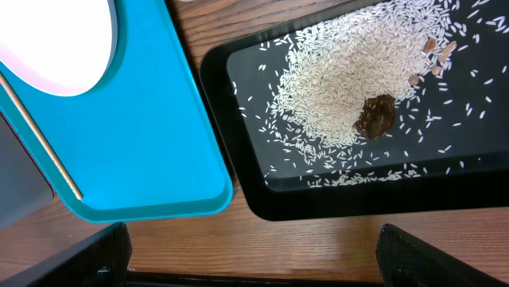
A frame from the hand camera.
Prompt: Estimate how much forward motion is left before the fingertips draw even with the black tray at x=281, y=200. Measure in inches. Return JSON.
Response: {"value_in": 6.9}

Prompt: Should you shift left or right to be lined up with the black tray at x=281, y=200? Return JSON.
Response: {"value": "right"}

